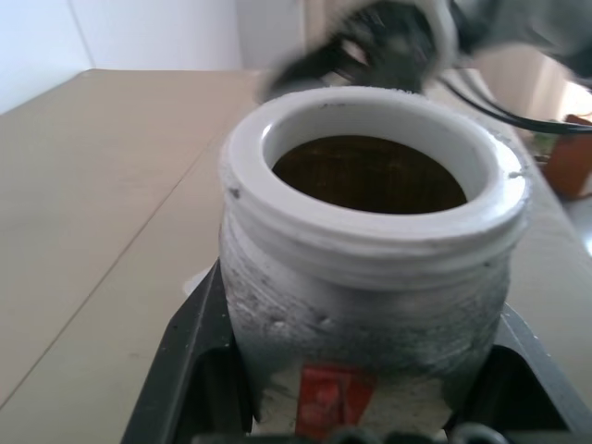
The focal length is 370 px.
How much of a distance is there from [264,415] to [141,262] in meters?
0.29

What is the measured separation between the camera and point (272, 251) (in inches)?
2.04

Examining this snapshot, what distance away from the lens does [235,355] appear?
62mm

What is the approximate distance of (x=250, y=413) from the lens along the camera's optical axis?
0.07m

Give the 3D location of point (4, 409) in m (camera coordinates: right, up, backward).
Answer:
(-0.184, -0.118, -0.227)

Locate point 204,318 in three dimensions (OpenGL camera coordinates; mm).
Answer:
(-16, -17, -65)

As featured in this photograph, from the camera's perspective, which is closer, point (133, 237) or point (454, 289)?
point (454, 289)

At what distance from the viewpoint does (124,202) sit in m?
0.40

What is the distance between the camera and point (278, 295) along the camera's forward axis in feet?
0.18

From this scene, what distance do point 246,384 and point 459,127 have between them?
0.06m

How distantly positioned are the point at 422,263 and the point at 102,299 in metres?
0.30

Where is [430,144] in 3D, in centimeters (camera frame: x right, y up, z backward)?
(2.4, 1.4, -6.4)

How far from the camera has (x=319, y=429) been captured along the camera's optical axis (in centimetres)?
6.2

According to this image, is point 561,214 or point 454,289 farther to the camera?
point 561,214

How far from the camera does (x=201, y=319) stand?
6.5 cm

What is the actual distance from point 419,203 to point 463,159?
0.01 metres

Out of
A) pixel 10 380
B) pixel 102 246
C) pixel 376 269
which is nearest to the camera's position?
pixel 376 269

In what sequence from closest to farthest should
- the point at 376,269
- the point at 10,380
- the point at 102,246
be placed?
the point at 376,269
the point at 10,380
the point at 102,246

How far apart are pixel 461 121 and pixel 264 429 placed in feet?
0.22

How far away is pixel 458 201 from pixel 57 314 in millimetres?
316

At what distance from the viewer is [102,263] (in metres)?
0.33

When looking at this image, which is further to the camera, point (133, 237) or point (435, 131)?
point (133, 237)

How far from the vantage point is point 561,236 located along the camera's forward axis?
328 mm
